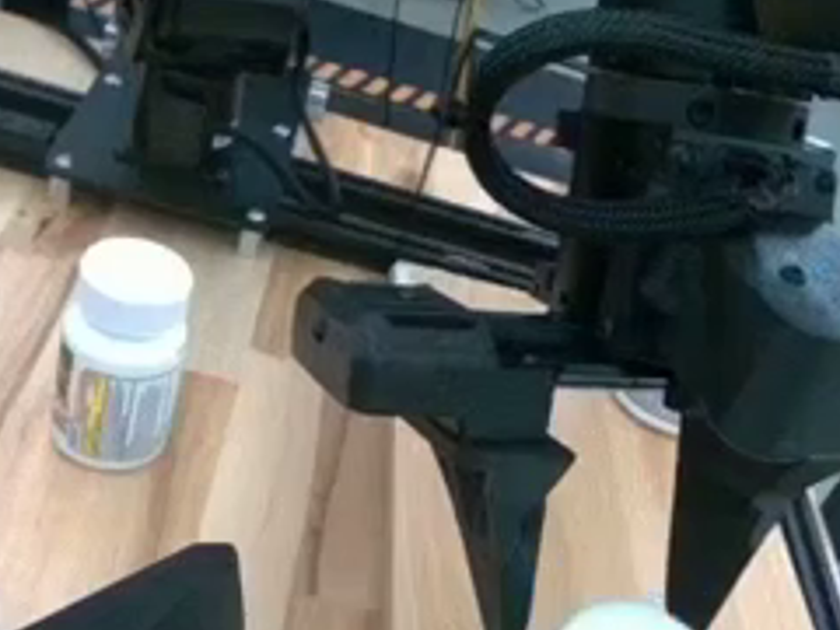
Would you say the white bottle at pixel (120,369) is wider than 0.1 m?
No
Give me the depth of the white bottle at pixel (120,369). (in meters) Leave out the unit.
0.470
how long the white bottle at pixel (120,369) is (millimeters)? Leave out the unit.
101
